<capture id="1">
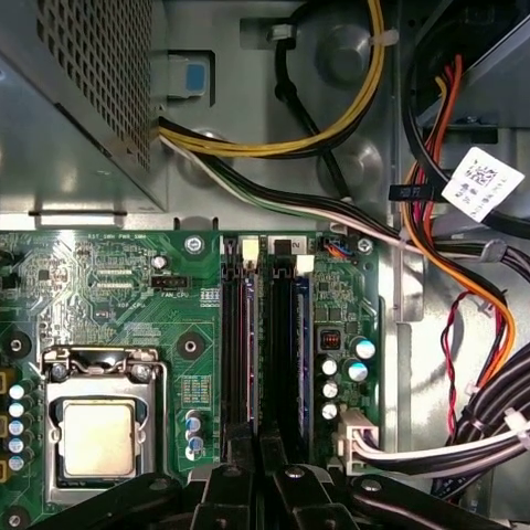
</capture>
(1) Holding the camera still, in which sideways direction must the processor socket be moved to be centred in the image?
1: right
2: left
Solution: 1: right
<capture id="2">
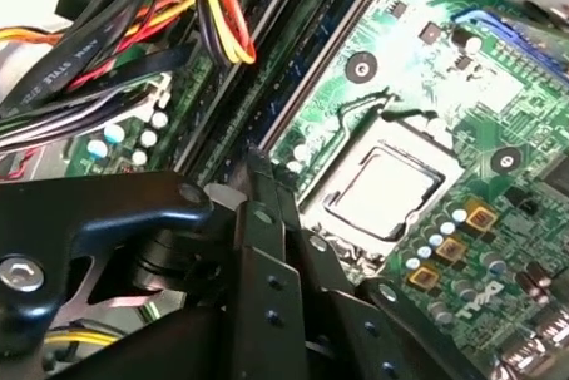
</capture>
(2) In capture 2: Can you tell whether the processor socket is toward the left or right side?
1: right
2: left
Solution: 1: right
